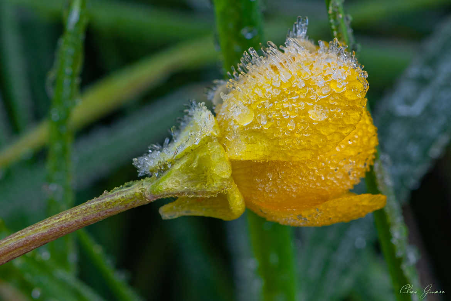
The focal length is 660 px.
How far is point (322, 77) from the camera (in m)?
0.04
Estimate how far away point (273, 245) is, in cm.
5.4
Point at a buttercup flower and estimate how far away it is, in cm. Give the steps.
Pixel: (275, 140)
Opposite edges: (159, 190), (365, 98)
Apparent span = √((365 − 159)² + (190 − 98)²) = 226 px
Physical span ≈ 1.4 cm
Depth = focal length × physical span ÷ apparent span = 660 × 1.4 ÷ 226 = 4.1 cm
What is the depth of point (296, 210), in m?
0.04
